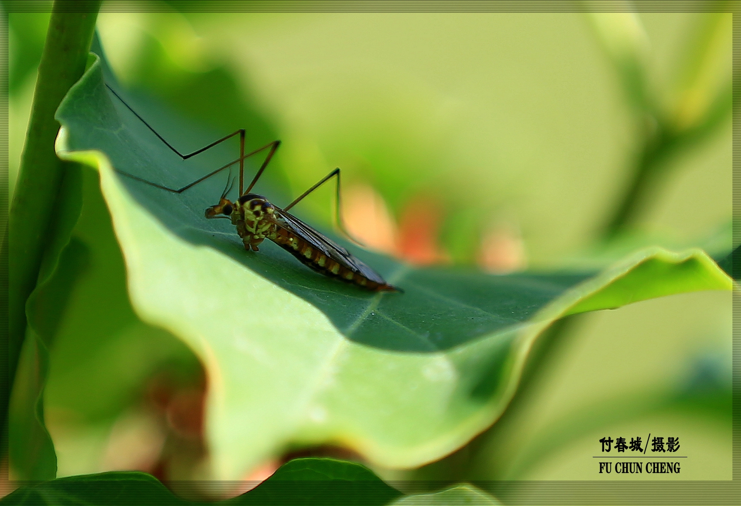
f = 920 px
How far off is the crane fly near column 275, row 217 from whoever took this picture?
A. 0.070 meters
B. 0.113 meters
A
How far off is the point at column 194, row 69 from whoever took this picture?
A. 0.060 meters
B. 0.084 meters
B
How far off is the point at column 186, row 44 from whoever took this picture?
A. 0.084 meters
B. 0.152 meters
A
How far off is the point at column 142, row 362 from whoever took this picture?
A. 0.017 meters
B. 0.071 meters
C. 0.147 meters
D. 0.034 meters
B
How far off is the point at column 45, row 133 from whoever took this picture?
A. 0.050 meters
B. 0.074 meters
A
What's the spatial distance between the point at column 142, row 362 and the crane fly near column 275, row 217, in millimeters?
15 millimeters
